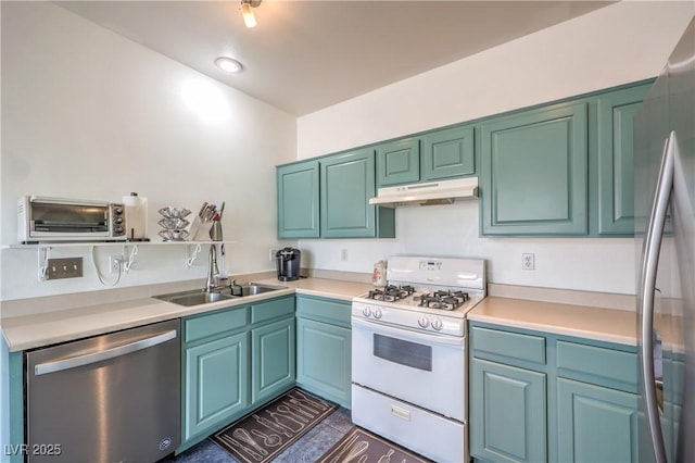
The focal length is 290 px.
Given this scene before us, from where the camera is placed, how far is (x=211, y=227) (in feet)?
8.11

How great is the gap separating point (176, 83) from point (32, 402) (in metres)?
2.12

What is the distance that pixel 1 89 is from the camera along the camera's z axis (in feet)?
5.08

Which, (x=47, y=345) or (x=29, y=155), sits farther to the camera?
(x=29, y=155)

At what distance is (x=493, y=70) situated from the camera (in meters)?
2.13

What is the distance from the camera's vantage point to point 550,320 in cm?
149

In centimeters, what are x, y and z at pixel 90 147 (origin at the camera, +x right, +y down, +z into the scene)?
(-161, -53, 184)

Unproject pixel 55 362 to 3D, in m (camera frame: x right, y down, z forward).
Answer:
(-1.26, 0.56, 1.26)

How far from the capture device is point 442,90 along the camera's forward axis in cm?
237

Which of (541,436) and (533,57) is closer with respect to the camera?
(541,436)

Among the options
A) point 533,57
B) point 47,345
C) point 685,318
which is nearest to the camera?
point 685,318

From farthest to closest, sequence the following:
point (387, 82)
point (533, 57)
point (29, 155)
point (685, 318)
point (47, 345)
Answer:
point (387, 82) → point (533, 57) → point (29, 155) → point (47, 345) → point (685, 318)

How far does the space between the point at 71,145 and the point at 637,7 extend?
11.1 feet

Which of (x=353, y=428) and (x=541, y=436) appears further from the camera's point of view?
(x=353, y=428)

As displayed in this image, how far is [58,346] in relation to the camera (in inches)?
50.7

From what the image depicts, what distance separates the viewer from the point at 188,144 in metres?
2.34

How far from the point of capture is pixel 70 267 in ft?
5.68

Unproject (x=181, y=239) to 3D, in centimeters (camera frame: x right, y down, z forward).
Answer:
(-119, 6, 211)

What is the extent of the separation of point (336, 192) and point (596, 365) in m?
1.99

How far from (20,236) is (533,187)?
2.82m

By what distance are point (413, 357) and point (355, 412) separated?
65 centimetres

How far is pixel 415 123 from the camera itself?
2494 millimetres

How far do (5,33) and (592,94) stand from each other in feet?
10.3
